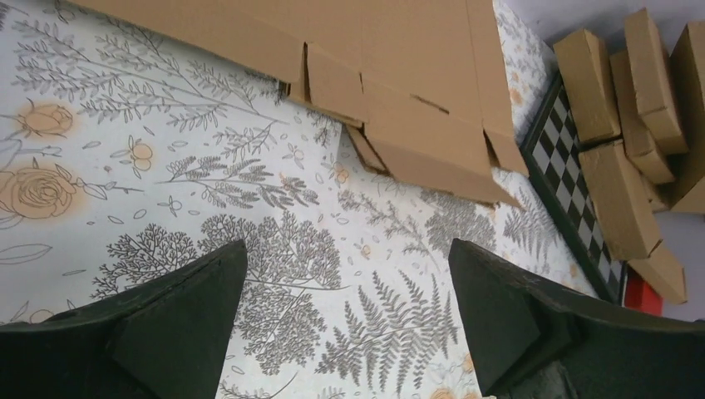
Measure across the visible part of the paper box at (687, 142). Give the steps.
True size: about 30.7 cm
Endpoints: (687, 25), (687, 211)
Apparent size = 211 - 25 = 186 px
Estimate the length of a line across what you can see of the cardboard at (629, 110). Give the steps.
True size: about 22.5 cm
Endpoints: (610, 60), (657, 184)
Apparent size = sqrt((657 - 610)^2 + (184 - 60)^2) = 133 px
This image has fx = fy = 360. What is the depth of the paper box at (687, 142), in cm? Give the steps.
Depth = focal length * true size / apparent size = 360 * 30.7 / 186 = 59.4 cm
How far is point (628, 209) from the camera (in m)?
0.535
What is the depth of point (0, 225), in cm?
16.6
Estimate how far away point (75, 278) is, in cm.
17.8
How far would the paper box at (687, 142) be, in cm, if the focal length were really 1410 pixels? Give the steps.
Depth = focal length * true size / apparent size = 1410 * 30.7 / 186 = 232.7 cm
